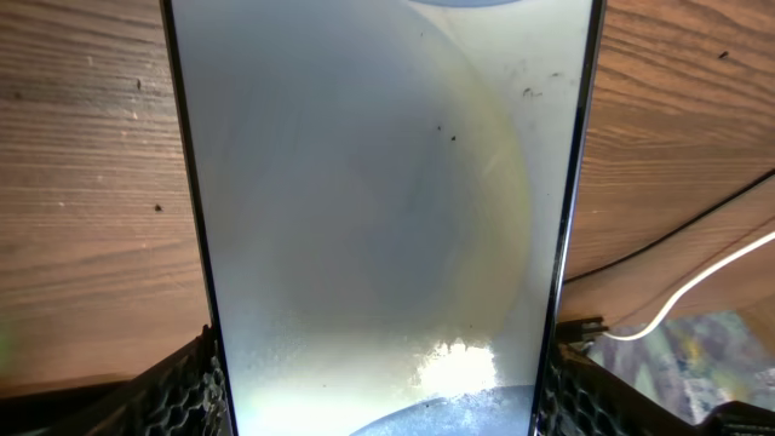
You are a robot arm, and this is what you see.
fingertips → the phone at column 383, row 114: 5.8 cm.
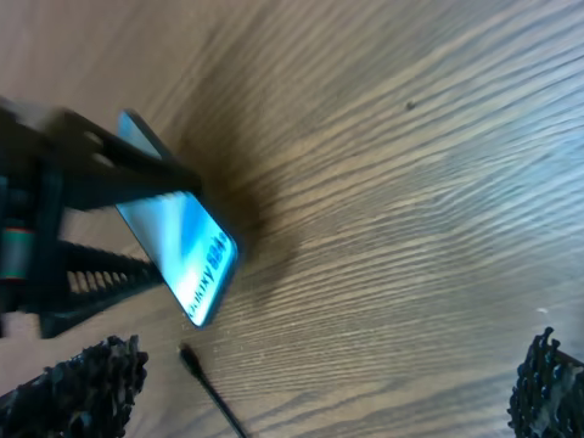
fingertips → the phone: 18.0 cm.
